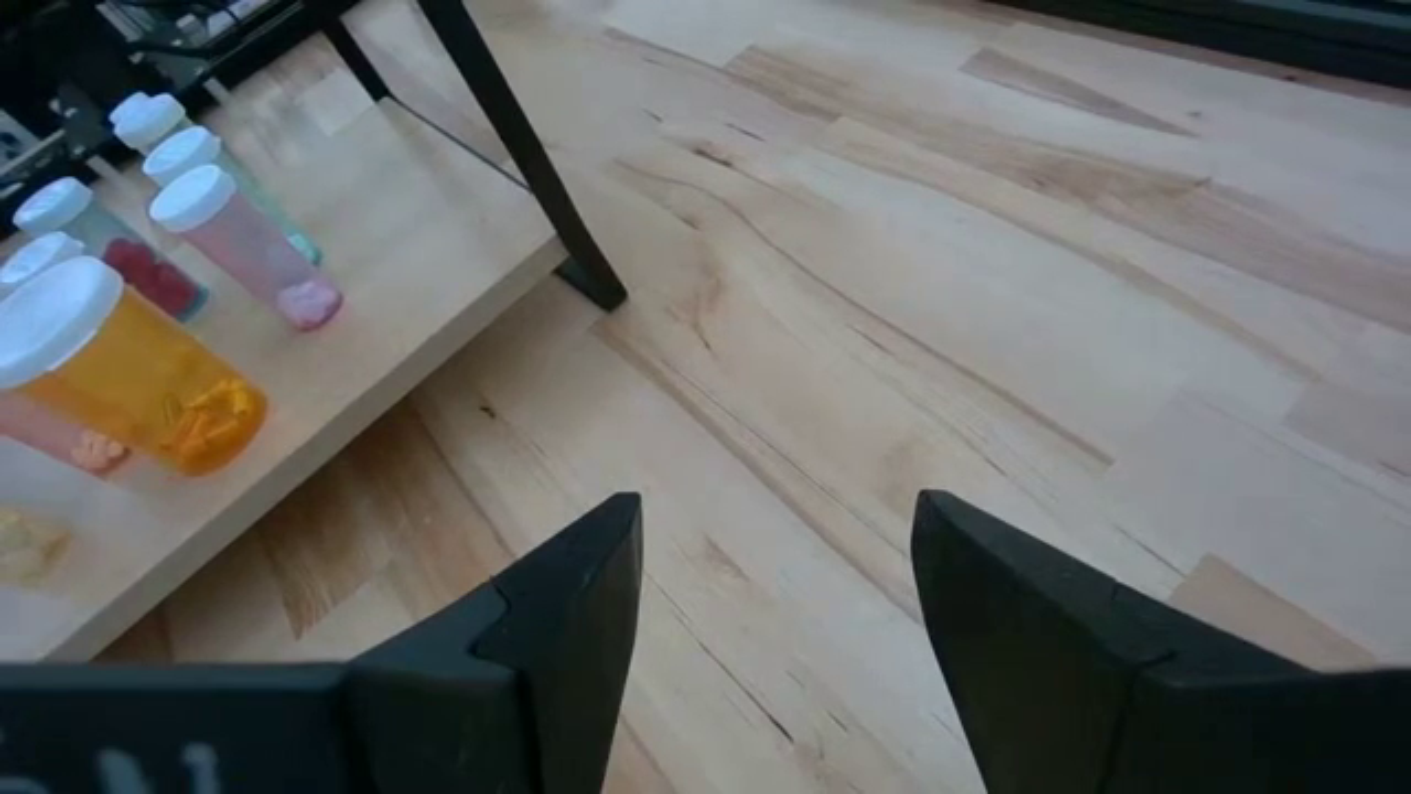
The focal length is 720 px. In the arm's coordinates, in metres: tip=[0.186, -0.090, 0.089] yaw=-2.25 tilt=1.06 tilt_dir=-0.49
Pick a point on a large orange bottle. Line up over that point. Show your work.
Large orange bottle: at (133, 365)
Spot straight below the gripper: (877, 703)
Gap right in the image ≈ -0.195 m
Gap up in the image ≈ 0.089 m
Image right, in the arm's axes = (cos(yaw), sin(yaw)) = (cos(-2.25), sin(-2.25)) = (-0.628, -0.778)
Image up, in the arm's axes = (-sin(yaw), cos(yaw)) = (0.778, -0.628)
Move = gap right × image right + gap up × image up = -0.195 × (-0.628, -0.778) + 0.089 × (0.778, -0.628) = (0.192, 0.096) m
Target = tip + move = (0.186, -0.090) + (0.192, 0.096) = (0.378, 0.006) m
Length of the move = √(0.192² + 0.096²) = 0.215 m
Lined up before moving (within 0.02 m)? 0.215 ≥ 0.02, so no
